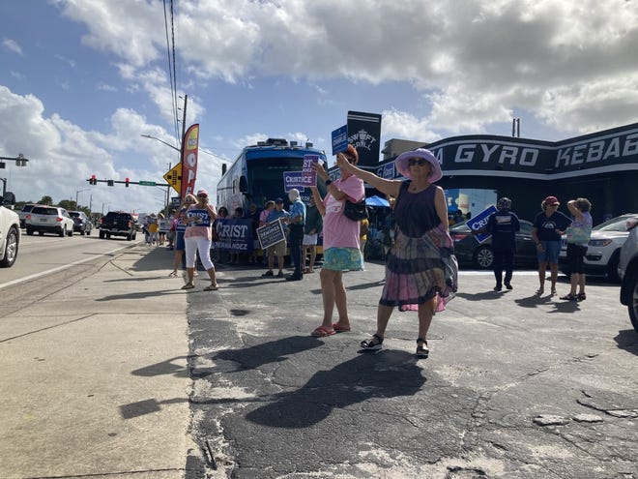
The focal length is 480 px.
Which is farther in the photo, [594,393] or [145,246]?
[145,246]

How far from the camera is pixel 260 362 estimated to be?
12.5ft

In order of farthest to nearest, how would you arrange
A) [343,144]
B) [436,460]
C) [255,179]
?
[255,179]
[343,144]
[436,460]

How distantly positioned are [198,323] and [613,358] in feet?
13.2

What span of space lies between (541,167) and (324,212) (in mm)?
21380

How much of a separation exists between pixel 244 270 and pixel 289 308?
5.68 m

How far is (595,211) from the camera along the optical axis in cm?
2198

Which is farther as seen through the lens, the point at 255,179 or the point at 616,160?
the point at 616,160

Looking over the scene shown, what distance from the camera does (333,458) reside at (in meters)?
2.30

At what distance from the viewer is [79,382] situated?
10.5 feet

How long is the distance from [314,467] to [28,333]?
142 inches

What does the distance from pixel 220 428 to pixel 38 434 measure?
91cm

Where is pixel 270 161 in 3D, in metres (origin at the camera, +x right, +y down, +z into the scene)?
(-1.48, -2.37, 14.58)

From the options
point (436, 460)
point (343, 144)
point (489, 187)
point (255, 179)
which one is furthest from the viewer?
point (489, 187)

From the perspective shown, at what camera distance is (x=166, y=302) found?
6.61m

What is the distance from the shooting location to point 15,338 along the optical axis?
4.36 m

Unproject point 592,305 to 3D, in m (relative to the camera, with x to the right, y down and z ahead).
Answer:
(4.30, 1.03, 7.58)

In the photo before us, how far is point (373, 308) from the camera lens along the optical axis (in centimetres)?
654

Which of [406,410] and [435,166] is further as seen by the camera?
[435,166]

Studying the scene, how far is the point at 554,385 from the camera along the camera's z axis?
3439mm

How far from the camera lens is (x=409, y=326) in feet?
17.6

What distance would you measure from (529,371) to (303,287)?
16.7 feet

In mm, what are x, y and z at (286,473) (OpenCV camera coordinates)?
(-144, 1042, 2145)
